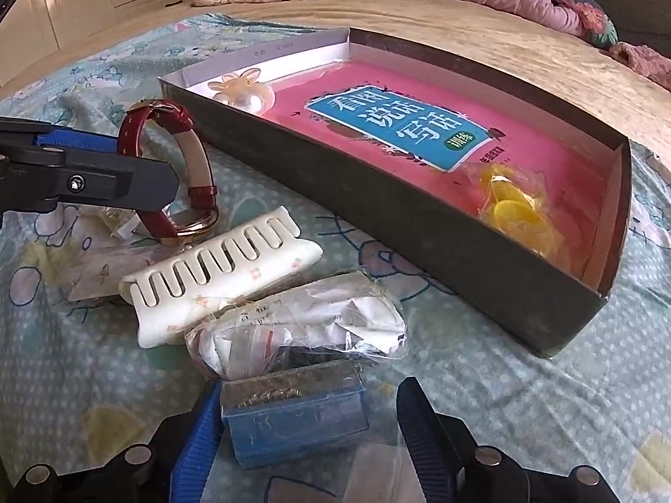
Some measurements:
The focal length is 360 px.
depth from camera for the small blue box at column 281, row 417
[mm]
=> 99 mm
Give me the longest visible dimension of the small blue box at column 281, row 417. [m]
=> 0.040 m
